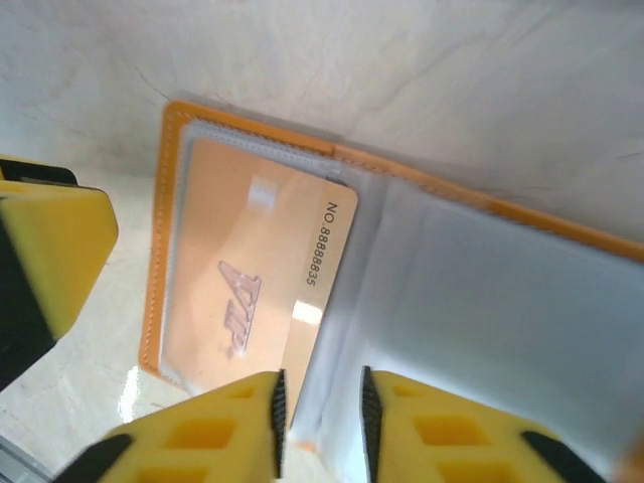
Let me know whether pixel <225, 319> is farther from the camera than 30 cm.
no
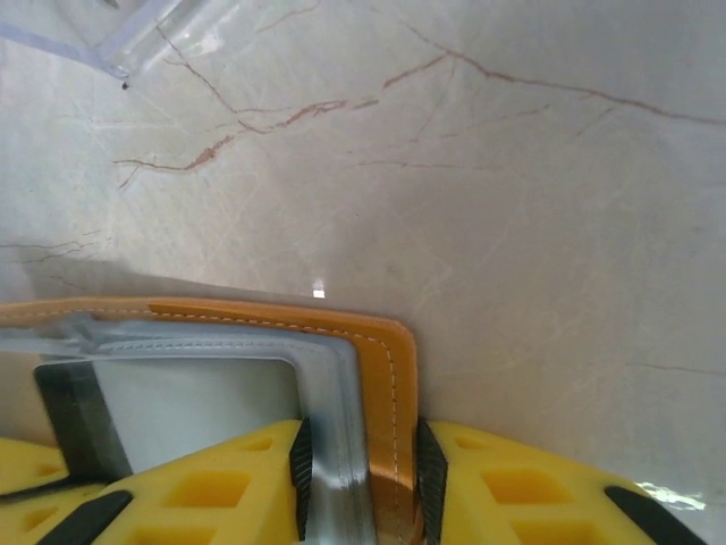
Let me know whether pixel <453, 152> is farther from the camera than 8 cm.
no
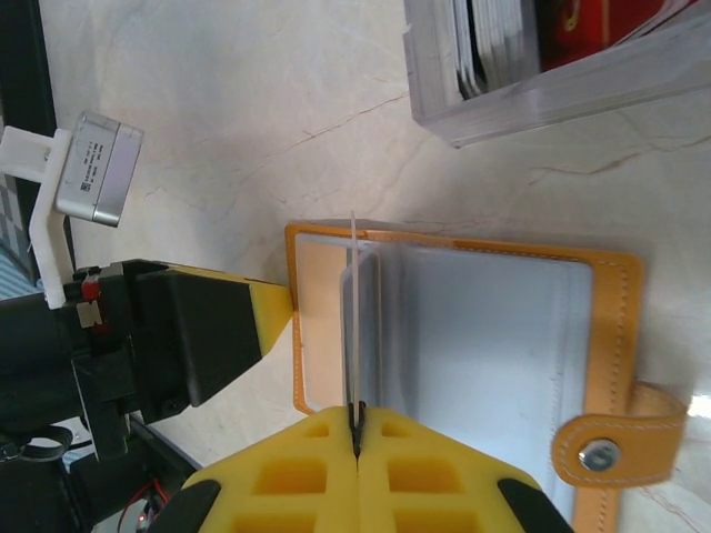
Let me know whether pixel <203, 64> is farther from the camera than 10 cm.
yes
